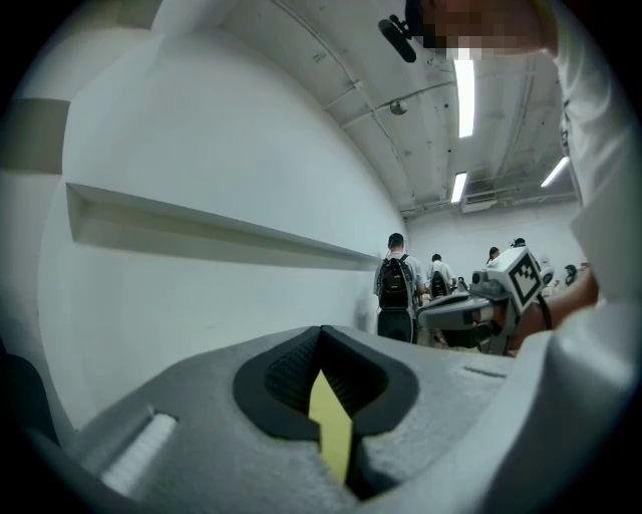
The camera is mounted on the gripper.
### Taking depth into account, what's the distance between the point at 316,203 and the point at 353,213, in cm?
53.8 centimeters

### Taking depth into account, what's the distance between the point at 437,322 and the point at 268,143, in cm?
96.6 centimeters

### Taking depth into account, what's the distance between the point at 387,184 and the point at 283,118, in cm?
254.2 centimeters

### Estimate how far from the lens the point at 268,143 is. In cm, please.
68.0 centimeters

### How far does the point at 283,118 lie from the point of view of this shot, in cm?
78.9 centimeters

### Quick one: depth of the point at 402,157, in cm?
221.5 centimeters

